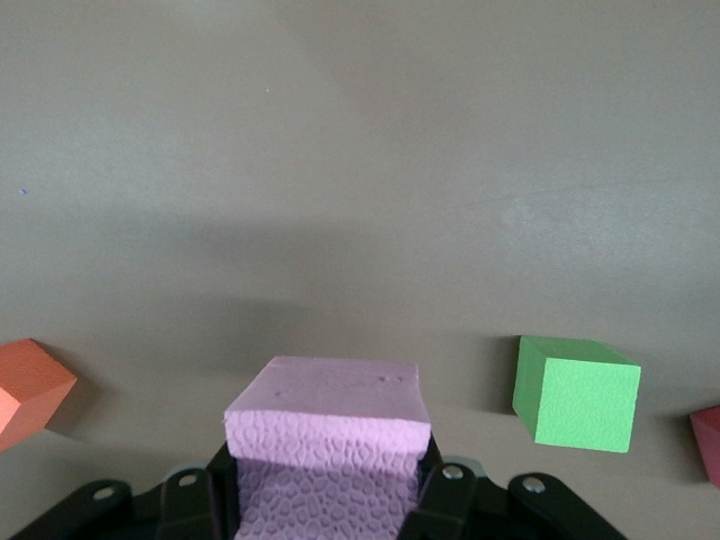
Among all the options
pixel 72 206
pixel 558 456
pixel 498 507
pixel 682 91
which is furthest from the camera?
pixel 72 206

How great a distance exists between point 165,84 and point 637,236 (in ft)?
1.281

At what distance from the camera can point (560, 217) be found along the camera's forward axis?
0.331m

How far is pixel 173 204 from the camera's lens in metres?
0.362

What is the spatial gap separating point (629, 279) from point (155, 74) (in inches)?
16.12

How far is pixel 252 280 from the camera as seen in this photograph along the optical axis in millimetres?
361

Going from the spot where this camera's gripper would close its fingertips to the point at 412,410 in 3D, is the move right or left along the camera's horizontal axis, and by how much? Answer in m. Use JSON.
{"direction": "right", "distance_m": 0.026}

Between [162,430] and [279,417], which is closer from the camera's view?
[279,417]

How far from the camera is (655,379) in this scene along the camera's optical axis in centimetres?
33.6

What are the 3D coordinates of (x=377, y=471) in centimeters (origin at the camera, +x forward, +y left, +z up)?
(12.3, -0.4, -5.7)

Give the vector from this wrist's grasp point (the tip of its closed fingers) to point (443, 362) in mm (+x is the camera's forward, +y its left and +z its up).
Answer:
(188, -76, -14)

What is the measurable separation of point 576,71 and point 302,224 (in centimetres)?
23.7

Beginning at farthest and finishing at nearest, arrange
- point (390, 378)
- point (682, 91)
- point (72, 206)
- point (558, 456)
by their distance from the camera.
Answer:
point (72, 206) > point (558, 456) > point (682, 91) > point (390, 378)

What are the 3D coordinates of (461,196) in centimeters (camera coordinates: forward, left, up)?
(33.7, -7.7, 5.9)

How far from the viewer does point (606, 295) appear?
0.333 m

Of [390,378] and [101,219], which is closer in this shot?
[390,378]

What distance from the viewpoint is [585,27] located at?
1.036ft

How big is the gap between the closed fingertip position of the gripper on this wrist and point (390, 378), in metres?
0.029

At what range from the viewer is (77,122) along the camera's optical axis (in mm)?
364

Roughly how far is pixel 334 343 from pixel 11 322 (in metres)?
0.296

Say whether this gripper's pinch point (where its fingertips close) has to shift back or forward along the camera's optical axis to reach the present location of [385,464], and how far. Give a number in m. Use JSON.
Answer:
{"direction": "back", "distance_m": 0.041}

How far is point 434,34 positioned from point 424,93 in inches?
1.75

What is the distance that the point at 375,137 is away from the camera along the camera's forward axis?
34.0cm

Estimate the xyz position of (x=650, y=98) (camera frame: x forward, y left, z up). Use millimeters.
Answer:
(316, -211, 127)

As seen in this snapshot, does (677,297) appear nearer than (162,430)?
Yes

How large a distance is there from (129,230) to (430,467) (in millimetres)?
343

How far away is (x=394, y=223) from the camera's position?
344 mm
